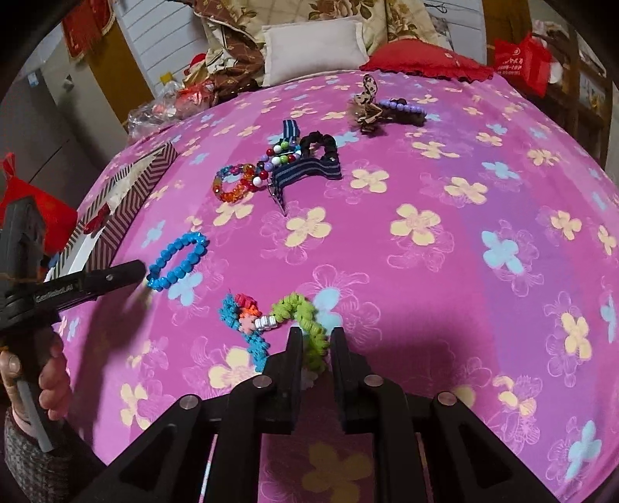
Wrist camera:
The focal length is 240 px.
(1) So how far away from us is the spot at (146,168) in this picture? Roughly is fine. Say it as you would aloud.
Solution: Twelve inches.
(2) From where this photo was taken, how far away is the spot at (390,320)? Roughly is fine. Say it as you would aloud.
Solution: Five inches.
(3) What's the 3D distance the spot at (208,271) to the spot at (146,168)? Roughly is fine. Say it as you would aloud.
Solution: Eleven inches.
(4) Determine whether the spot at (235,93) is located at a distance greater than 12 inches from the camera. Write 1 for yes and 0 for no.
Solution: 1
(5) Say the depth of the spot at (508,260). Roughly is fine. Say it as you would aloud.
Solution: Five inches.
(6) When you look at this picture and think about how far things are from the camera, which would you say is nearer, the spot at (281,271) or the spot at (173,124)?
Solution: The spot at (281,271).
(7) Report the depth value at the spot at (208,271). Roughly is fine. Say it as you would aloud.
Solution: Seven inches.
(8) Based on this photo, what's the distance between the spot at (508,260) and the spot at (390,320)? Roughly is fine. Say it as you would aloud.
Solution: Four inches.
